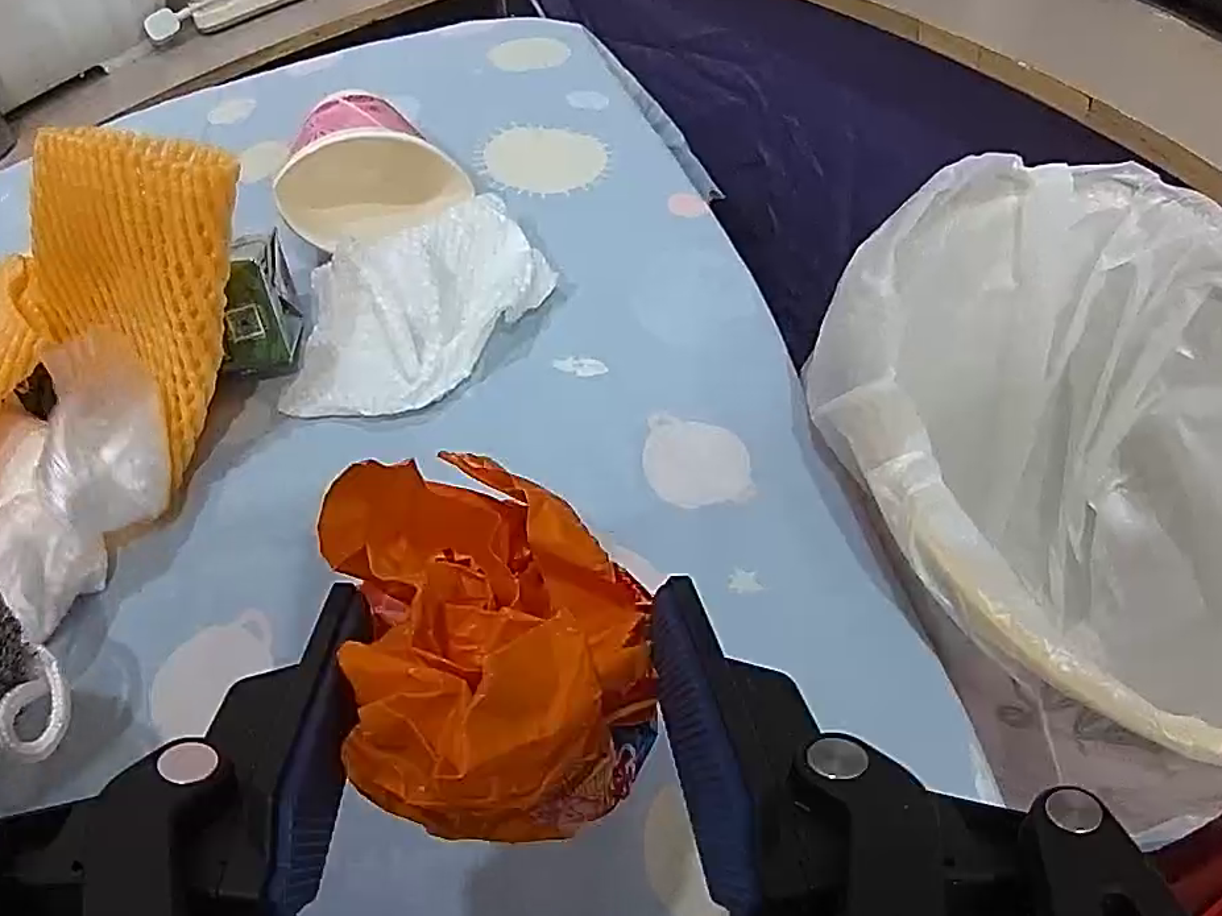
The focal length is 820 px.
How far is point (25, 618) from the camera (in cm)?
23.2
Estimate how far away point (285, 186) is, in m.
0.312
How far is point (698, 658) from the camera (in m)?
0.095
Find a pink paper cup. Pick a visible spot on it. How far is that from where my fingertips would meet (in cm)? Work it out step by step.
Where the fingertips would meet: pixel (521, 630), depth: about 12.9 cm
Pink paper cup: pixel (359, 175), depth: about 32.0 cm
Forward = object depth - fingertip depth = 32.0 - 12.9 = 19.1 cm
Right of the fingertips: about -6.4 cm
Down from the fingertips: about -12.9 cm
Straight-line distance = sqrt(forward^2 + right^2 + down^2) = sqrt(19.1^2 + (-6.4)^2 + (-12.9)^2) = 23.9 cm
